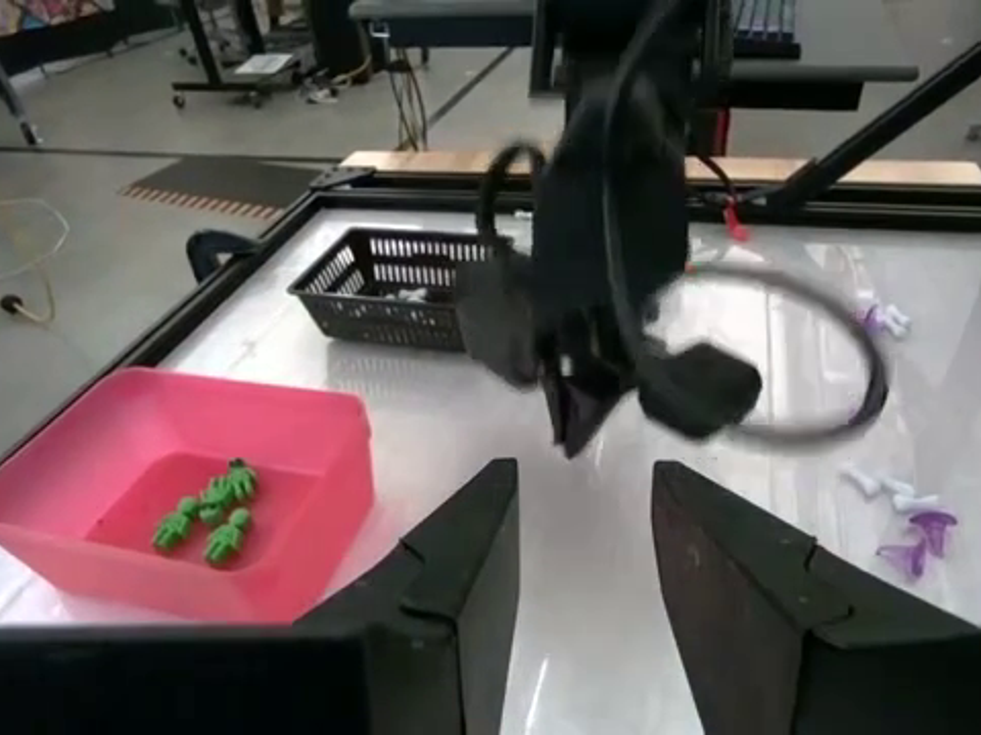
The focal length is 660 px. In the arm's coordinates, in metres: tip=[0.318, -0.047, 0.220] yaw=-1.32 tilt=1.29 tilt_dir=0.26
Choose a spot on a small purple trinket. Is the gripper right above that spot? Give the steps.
Small purple trinket: at (932, 521)
Where the gripper would land: below the picture
Gap right in the picture ≈ 0.207 m
Gap up in the picture ≈ 0.168 m
Picture right, in the arm's axes = (cos(yaw), sin(yaw)) = (cos(-1.32), sin(-1.32)) = (0.248, -0.969)
Picture up, in the arm's axes = (-sin(yaw), cos(yaw)) = (0.969, 0.248)
Move = gap right × picture right + gap up × picture up = 0.207 × (0.248, -0.969) + 0.168 × (0.969, 0.248) = (0.214, -0.159) m
Target = tip + move = (0.318, -0.047) + (0.214, -0.159) = (0.532, -0.206) m
Length of the move = √(0.214² + (-0.159)²) = 0.267 m
Lined up (within 0.02 m)? 0.267 ≥ 0.02, so no
